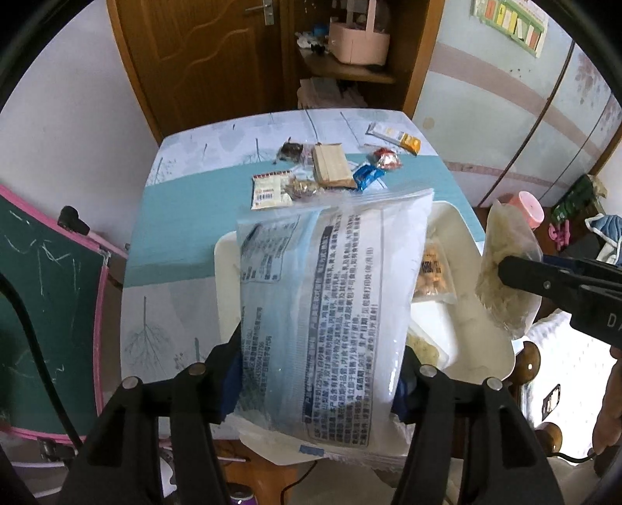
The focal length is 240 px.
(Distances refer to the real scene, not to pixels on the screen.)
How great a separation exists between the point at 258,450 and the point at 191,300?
0.219 metres

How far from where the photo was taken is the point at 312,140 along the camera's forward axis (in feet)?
1.491

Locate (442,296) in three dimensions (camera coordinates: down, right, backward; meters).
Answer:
(0.044, 0.176, -0.280)

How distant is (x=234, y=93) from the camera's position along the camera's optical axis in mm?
1034

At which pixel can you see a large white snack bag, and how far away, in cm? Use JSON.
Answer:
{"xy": [331, 291], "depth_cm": 8.2}

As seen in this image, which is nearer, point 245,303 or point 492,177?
point 245,303

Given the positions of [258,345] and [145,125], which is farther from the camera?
[145,125]

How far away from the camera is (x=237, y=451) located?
0.698 meters

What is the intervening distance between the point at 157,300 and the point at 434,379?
1.188 ft

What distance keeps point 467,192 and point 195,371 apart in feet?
4.781

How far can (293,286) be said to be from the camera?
0.088 m

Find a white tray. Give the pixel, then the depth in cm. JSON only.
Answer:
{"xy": [467, 249], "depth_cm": 26.6}

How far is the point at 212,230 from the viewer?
0.356 m

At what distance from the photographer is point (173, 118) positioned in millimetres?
1070

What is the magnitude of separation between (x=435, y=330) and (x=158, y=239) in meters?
0.458

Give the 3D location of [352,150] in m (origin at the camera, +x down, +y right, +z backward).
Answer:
(-0.228, 0.086, -0.441)

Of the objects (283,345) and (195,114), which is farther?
(195,114)

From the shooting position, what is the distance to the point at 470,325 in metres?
0.270

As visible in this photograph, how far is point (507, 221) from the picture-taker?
11.2cm
